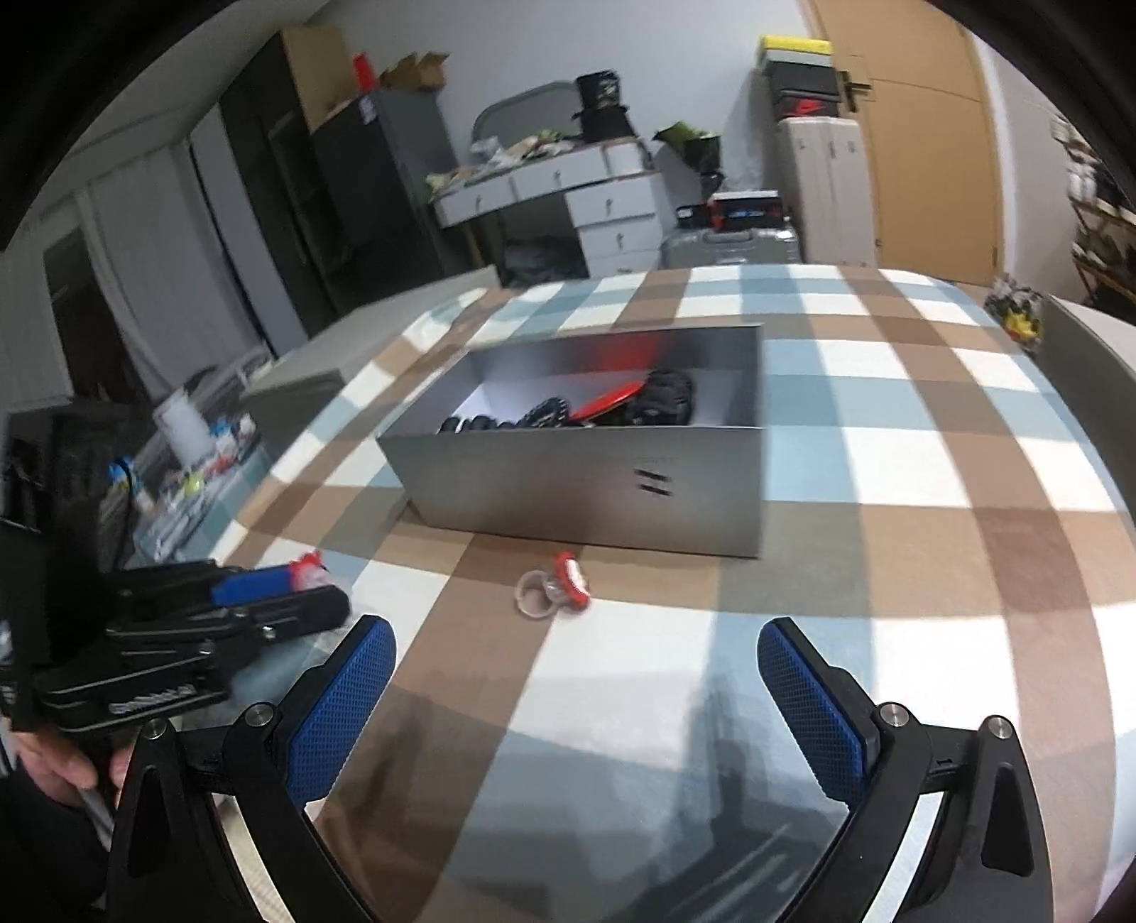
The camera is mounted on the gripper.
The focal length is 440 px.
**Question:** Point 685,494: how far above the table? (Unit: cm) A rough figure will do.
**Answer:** It's 3cm up.

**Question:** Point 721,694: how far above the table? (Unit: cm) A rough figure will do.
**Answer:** It's 0cm up.

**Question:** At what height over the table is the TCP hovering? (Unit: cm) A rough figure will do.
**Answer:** The tips are 4cm up.

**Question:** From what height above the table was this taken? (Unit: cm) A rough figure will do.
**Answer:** The camera is at 15cm.

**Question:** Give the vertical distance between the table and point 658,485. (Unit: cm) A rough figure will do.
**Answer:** Its height is 4cm.

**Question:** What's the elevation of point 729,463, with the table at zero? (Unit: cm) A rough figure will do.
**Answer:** It's 5cm up.

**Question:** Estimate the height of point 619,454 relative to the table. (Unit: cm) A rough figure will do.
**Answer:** Its height is 5cm.

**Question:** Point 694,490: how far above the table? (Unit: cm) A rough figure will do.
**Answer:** Its height is 4cm.

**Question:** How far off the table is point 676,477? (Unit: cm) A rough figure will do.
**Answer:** It's 4cm up.

